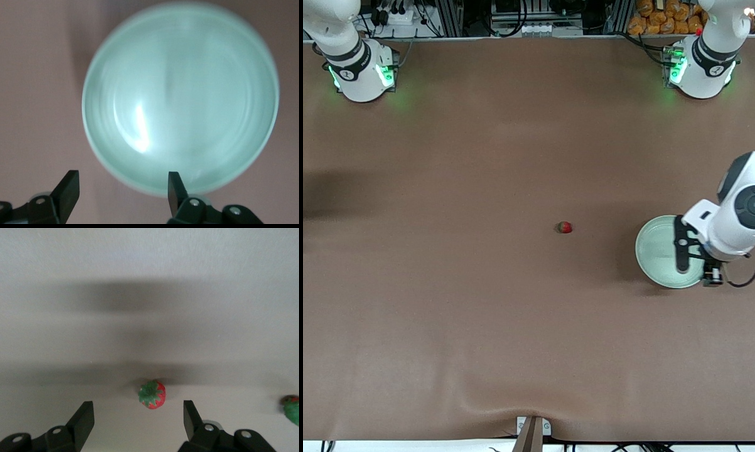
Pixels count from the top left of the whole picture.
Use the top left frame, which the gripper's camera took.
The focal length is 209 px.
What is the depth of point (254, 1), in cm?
20.9
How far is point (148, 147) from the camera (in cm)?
25.0
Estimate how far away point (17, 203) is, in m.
0.280
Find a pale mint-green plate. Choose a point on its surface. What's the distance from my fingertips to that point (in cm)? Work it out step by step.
Where the fingertips would meet: at (123, 187), depth ≈ 16.4 cm
Pale mint-green plate: at (180, 98), depth ≈ 23.4 cm
Ahead = object depth − fingertip depth = 23.4 − 16.4 = 7.0 cm
Right of the fingertips ≈ 6.0 cm
Down from the fingertips ≈ -7.4 cm
Distance = √(ahead² + right² + down²) = √(7.0² + 6.0² + (-7.4)²) = 11.8 cm
